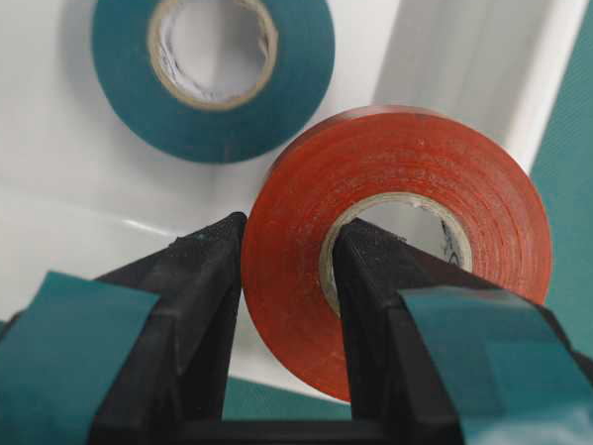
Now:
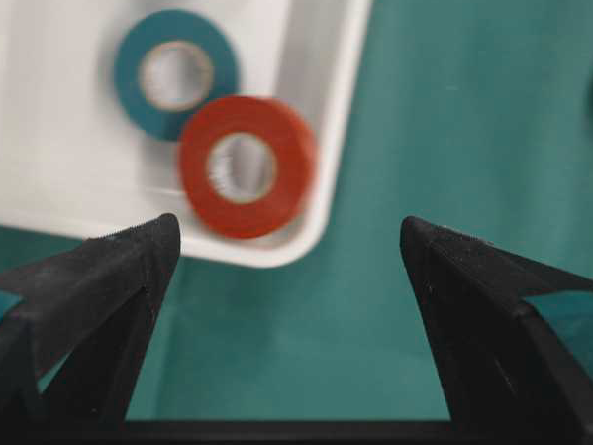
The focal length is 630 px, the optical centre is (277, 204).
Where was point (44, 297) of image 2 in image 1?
on the gripper
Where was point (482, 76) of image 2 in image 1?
out of view
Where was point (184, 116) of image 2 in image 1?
[228, 121]
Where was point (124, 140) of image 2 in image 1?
[111, 146]
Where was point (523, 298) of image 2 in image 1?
on the gripper
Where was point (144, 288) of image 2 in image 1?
on the gripper
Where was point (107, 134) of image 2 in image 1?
[82, 133]
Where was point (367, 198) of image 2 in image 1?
hidden
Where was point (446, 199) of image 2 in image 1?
out of view
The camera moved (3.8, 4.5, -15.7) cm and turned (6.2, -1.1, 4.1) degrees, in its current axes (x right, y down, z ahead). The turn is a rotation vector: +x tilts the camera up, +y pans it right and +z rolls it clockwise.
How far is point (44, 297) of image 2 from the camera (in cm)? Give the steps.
Same point in image 1: it moves with the camera, so can't triangulate
Depth ~ 10.2 cm
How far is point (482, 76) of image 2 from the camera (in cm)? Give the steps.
Same point in image 1: out of view, so can't triangulate
Depth ~ 35.9 cm
